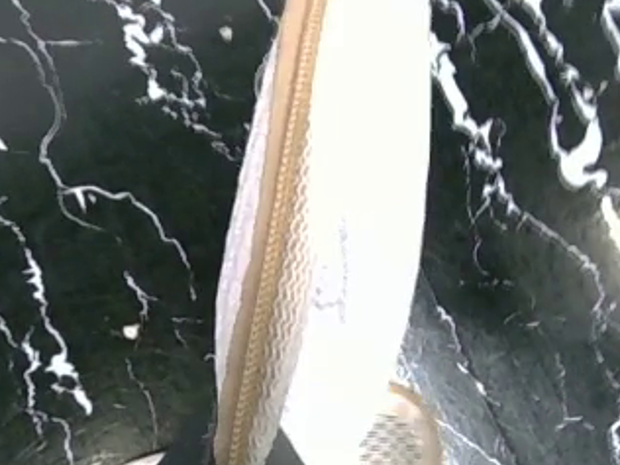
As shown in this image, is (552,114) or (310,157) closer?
(310,157)

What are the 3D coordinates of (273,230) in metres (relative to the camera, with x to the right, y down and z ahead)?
(-0.005, 0.000, 0.102)

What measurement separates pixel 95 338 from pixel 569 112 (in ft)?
0.680

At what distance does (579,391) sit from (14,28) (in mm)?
268

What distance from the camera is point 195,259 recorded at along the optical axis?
0.301m

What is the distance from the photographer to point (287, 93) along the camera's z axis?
10.7 centimetres

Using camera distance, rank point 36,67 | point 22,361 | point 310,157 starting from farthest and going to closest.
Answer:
point 36,67
point 22,361
point 310,157

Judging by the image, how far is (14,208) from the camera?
301 mm

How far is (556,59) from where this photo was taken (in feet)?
1.055

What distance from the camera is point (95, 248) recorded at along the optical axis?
0.300 meters

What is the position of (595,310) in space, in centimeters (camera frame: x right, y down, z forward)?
(11.0, 3.1, 30.3)

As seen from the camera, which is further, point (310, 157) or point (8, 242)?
point (8, 242)

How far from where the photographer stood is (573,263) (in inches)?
12.05

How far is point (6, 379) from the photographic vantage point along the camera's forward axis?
11.35 inches

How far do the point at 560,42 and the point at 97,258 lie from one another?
0.666 ft

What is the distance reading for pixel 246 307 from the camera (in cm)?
9.9

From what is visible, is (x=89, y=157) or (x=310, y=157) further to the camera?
(x=89, y=157)

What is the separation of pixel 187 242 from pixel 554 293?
0.144 metres

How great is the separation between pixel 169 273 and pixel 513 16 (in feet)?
0.562

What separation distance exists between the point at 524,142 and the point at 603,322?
0.077m

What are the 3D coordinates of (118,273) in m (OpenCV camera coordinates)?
(-0.076, 0.016, 0.298)

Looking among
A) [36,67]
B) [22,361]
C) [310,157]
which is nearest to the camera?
[310,157]

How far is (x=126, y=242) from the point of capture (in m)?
0.301
